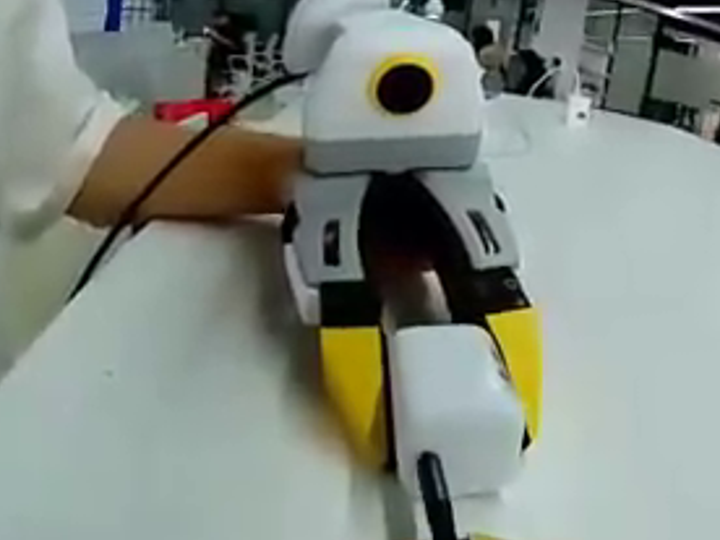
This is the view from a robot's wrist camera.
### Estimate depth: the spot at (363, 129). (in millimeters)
I'd estimate 231 millimeters.

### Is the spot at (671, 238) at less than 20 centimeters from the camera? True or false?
false

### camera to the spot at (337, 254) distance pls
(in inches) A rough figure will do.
It's about 8 inches away.

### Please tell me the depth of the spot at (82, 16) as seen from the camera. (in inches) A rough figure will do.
The camera is 190 inches from the spot at (82, 16).

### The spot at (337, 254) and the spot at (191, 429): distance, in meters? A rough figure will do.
0.09 meters or so.

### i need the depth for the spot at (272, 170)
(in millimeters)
Its depth is about 355 millimeters.

